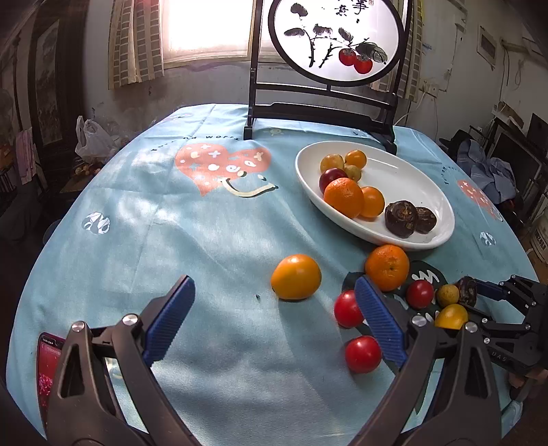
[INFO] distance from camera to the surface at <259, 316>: 0.16 m
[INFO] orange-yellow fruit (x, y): <296, 278>
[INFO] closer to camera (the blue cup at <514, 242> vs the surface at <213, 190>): Not in frame
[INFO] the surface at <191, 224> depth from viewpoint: 0.22 m
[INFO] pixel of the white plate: <408, 179>
